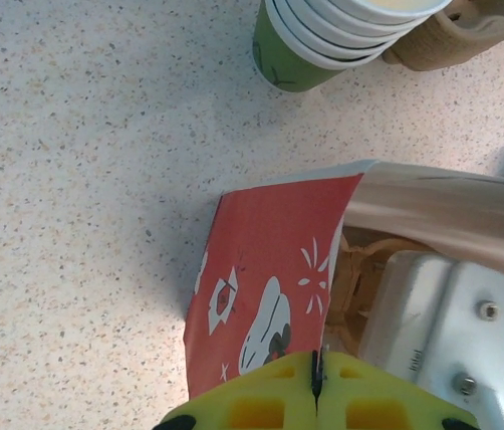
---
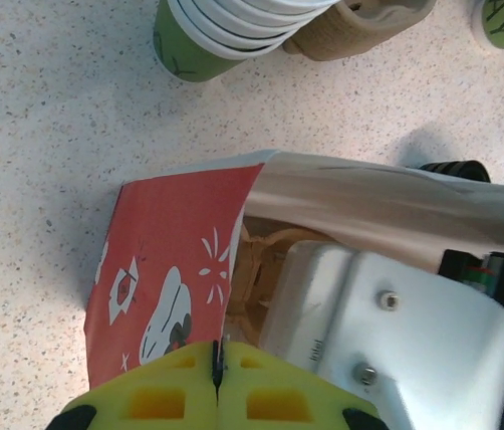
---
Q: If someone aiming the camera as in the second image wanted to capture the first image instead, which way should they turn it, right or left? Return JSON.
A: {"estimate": "left"}
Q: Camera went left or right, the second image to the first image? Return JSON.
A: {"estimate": "left"}
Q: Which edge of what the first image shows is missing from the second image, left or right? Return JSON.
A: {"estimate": "left"}
